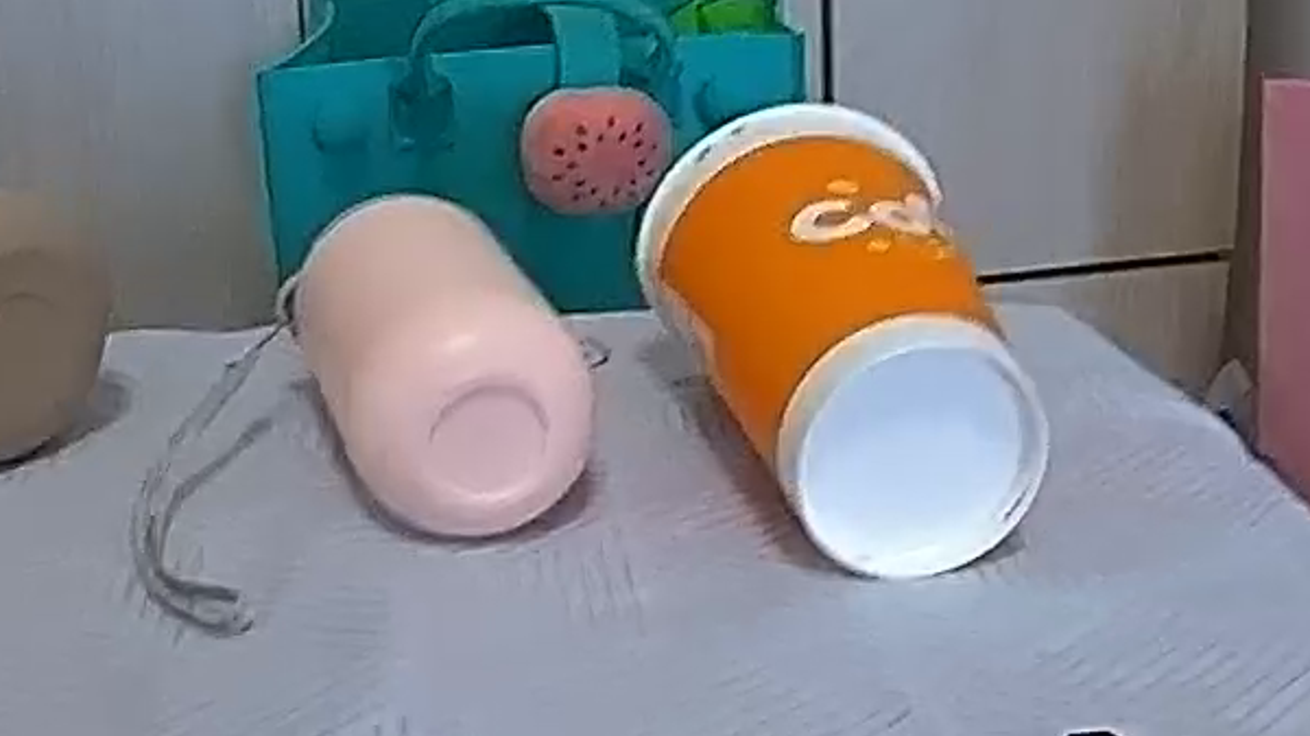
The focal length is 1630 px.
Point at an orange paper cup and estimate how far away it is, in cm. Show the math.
Pixel: (804, 247)
Edge pixels: (739, 420), (971, 261)
Size in pixels = √((971 - 739)² + (420 - 261)²) = 281 px
Physical size ≈ 6.7 cm
Distance = focal length · physical size / size in pixels = 1630 · 6.7 / 281 = 38.9 cm
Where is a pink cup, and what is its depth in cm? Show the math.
Pixel: (450, 376)
Edge pixels: (333, 420), (554, 310)
Size in pixels = √((554 - 333)² + (420 - 310)²) = 247 px
Physical size ≈ 5.7 cm
Distance = focal length · physical size / size in pixels = 1630 · 5.7 / 247 = 37.6 cm
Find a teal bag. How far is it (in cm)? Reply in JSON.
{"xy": [415, 90], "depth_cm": 84.1}
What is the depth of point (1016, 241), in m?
1.156
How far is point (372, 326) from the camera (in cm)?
38.4
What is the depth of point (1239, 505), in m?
0.385
